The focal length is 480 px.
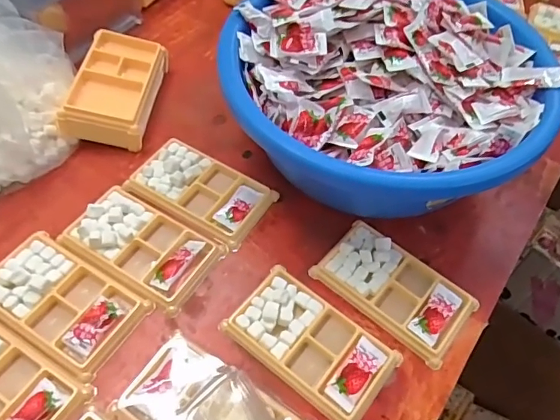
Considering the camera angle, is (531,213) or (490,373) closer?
(531,213)

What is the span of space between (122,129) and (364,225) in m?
0.267

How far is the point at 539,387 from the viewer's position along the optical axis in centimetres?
76.7

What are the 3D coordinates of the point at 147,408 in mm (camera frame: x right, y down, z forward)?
(-101, 152, 372)

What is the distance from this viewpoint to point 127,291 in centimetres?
42.6

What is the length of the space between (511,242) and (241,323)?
28.7 cm

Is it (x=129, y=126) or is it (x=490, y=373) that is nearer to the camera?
(x=129, y=126)

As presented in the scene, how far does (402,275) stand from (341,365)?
0.367ft

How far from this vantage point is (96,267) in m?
0.436

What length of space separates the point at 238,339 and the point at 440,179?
21.5cm

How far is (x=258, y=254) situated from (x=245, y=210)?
0.151 feet

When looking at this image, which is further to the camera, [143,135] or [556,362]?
[556,362]

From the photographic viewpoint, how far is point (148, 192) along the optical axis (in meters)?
0.486

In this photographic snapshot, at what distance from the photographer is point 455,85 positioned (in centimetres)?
44.6

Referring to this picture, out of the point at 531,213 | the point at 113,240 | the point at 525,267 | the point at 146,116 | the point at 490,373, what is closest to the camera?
the point at 113,240

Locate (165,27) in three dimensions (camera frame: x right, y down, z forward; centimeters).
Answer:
(-15.4, -24.7, 65.6)

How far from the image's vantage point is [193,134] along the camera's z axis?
0.543 metres

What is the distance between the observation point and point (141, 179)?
1.624 feet

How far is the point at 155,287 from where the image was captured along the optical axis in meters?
0.431

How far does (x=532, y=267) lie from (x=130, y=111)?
21.21 inches

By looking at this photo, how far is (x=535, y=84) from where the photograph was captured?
44.9 cm

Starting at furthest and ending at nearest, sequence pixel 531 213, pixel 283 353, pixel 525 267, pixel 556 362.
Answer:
pixel 556 362 → pixel 525 267 → pixel 531 213 → pixel 283 353

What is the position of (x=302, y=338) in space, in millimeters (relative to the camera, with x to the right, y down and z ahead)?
(19, 108, 403)
